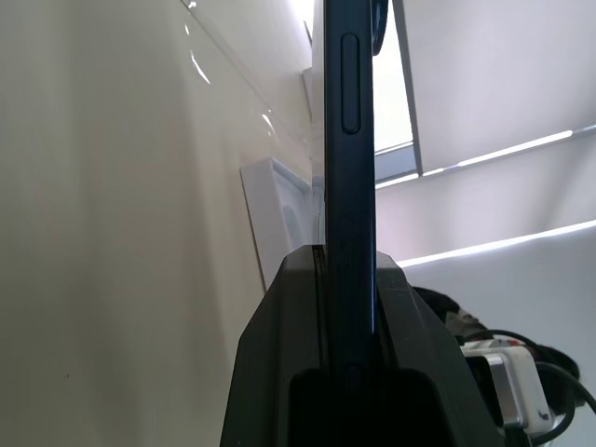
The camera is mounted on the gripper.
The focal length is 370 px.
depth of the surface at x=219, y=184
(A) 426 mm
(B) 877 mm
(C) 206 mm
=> C
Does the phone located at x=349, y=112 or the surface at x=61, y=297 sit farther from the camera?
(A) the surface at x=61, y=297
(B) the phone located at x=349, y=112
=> A
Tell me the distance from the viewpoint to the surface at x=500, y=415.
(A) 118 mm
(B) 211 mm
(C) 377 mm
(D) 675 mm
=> B
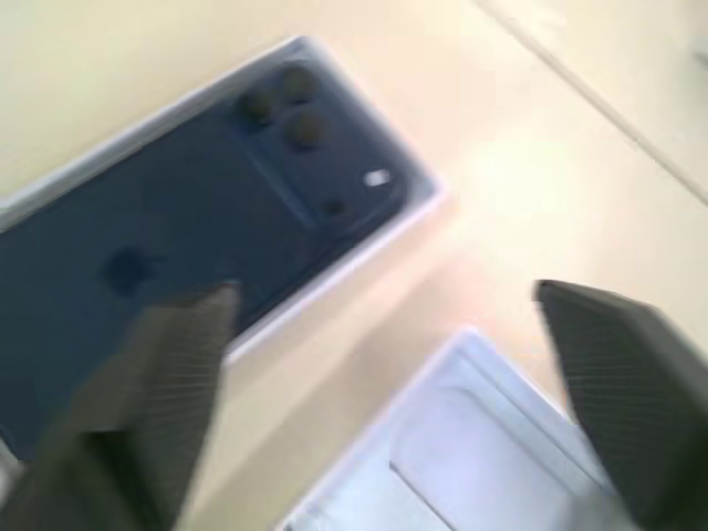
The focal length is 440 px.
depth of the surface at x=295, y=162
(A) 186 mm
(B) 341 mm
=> A
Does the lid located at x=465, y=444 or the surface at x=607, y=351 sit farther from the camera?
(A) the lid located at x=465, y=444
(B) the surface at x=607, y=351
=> A
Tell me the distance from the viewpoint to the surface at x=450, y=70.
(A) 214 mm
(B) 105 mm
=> A
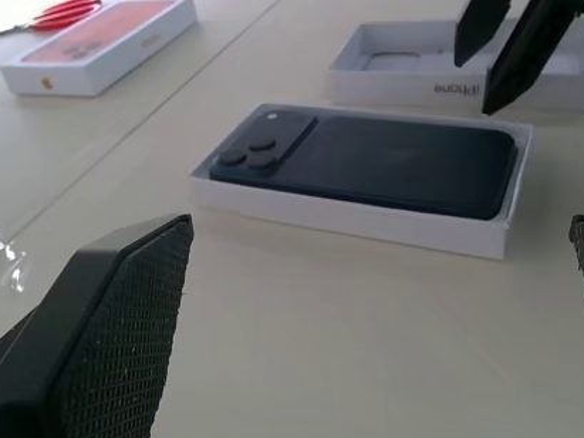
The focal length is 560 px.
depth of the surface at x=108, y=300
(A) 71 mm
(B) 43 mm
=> A
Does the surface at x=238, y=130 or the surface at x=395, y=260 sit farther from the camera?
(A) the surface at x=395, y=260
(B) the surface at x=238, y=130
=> B
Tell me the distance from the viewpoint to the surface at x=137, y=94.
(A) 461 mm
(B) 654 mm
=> A
